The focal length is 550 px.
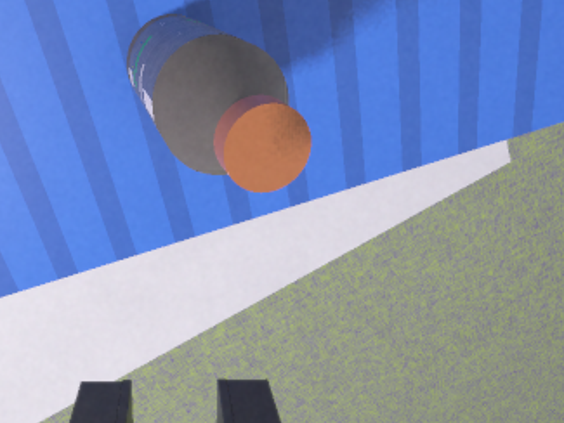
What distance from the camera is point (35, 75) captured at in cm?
30.7

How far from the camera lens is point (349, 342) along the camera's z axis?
1.349m

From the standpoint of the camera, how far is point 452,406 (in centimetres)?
157.5

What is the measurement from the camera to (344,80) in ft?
1.248

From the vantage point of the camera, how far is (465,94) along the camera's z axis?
1.371 feet

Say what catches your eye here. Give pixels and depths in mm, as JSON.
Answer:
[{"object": "bottle", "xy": [205, 91], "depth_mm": 201}]

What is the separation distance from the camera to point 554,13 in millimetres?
416

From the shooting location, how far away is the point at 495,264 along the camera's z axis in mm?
1401

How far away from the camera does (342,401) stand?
1427mm
